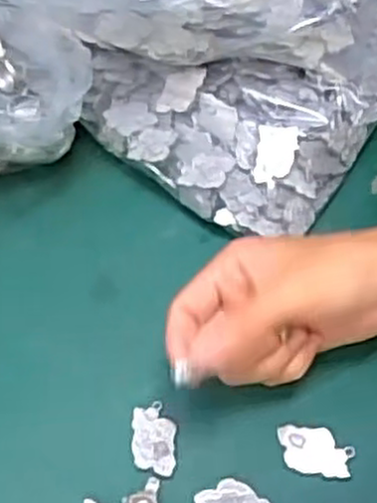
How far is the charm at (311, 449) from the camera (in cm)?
36.8
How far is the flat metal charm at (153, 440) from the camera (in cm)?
37.6
